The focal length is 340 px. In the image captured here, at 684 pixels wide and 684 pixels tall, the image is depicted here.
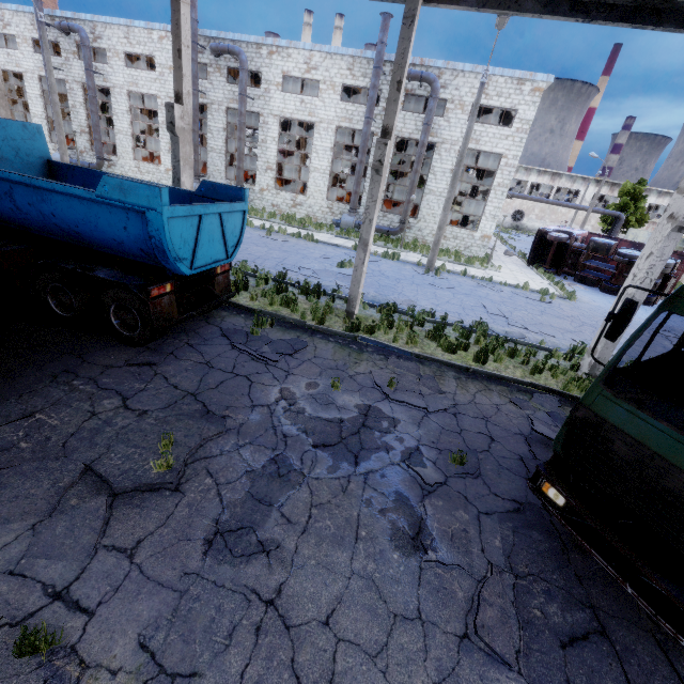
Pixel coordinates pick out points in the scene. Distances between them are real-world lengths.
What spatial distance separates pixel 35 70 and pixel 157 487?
4262 centimetres

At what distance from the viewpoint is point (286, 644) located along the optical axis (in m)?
3.20

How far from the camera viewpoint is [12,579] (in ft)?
10.6

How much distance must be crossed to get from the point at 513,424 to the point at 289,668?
5770 millimetres

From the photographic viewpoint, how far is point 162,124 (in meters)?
28.2

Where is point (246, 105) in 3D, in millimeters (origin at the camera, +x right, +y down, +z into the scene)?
(-7049, -17445, 25203)

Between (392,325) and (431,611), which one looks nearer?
(431,611)

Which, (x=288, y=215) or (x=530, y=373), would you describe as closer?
(x=530, y=373)

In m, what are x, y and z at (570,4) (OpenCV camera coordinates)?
(4.83, -7.14, 7.25)

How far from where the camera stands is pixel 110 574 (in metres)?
3.46

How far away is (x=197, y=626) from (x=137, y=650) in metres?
0.48

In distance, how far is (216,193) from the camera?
8055mm

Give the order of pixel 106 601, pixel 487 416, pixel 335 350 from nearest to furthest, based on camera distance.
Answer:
pixel 106 601
pixel 487 416
pixel 335 350

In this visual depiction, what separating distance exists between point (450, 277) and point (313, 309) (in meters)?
11.0

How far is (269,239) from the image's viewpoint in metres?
18.9

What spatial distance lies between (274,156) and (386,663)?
30148 millimetres

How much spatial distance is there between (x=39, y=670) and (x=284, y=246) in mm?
17213

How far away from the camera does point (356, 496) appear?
4805mm

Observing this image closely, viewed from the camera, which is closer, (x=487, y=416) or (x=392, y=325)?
(x=487, y=416)

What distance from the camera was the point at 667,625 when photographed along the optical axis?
2939 mm

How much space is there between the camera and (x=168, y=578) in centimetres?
351

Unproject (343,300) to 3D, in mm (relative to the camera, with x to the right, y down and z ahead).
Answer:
(56, -1448, 12031)

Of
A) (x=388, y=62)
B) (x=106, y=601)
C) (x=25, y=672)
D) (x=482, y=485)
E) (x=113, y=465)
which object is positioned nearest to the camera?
(x=25, y=672)
